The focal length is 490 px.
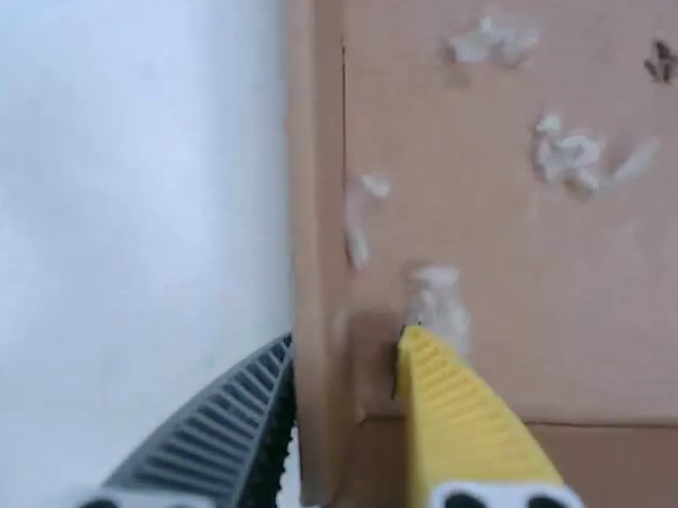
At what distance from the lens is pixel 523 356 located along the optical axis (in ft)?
0.47

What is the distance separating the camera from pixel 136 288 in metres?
0.14

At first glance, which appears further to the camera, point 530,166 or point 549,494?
point 530,166

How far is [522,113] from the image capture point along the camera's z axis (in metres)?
0.14

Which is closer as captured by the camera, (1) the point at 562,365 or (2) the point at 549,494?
(2) the point at 549,494

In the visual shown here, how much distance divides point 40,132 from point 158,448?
0.10 metres

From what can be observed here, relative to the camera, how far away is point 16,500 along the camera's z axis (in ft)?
0.51

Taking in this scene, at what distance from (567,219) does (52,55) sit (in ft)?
0.50

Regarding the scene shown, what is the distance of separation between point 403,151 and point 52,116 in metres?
0.10

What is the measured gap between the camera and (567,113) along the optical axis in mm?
135

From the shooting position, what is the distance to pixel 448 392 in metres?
0.11

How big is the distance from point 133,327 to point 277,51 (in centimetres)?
9.0

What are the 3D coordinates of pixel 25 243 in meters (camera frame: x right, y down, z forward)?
(-0.094, -0.003, 0.147)

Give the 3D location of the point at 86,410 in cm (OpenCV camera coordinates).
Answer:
(-7.7, 4.8, 14.9)

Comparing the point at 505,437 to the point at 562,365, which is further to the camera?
the point at 562,365

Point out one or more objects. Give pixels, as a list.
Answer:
- brown cardboard box [317,189]

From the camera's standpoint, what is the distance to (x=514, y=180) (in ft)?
0.45

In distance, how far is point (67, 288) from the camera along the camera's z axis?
0.15m
